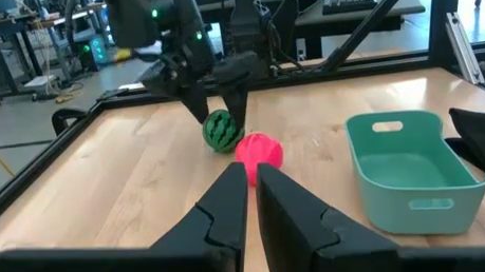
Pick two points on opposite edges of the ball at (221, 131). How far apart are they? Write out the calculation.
Actual span ≈ 5.1 cm
Opposite edges: (208, 145), (233, 120)
Span in the image = √((233 - 208)² + (145 - 120)²) = 35 px
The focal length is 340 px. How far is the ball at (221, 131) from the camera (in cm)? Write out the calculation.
Distance from the camera = focal length × actual span / span in the image = 340 × 5.1 / 35 = 49.5 cm
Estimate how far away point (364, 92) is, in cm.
63.6
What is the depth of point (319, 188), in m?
0.40
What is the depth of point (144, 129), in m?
0.65
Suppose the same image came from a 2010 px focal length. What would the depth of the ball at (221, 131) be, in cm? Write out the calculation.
Distance from the camera = focal length × actual span / span in the image = 2010 × 5.1 / 35 = 292.9 cm
